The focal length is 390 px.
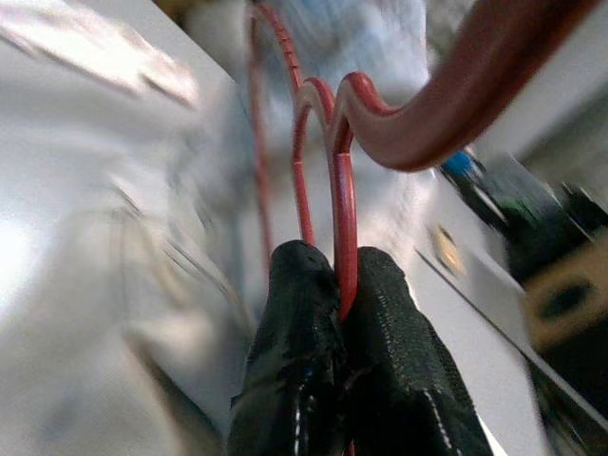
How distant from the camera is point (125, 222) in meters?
0.284

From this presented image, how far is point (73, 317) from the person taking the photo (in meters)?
0.219

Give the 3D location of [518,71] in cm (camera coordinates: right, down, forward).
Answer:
(2.7, -1.9, 4.7)

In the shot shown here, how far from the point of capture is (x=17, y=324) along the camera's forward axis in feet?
0.714

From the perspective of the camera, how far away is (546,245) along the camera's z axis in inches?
36.52

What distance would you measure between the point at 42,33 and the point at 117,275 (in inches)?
12.37

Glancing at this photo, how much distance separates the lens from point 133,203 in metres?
0.312

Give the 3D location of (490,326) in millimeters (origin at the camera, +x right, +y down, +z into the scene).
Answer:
(331, 180, 663)

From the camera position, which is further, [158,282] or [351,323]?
[158,282]

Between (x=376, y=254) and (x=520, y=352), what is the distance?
724 millimetres

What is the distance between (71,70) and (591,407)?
95.1 centimetres

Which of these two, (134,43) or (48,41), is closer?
(48,41)

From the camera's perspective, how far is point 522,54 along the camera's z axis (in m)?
0.046

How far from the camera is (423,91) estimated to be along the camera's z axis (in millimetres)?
56

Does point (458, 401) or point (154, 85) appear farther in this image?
point (154, 85)

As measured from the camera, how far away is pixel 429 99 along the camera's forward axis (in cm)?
5.4

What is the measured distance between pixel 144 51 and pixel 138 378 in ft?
1.562
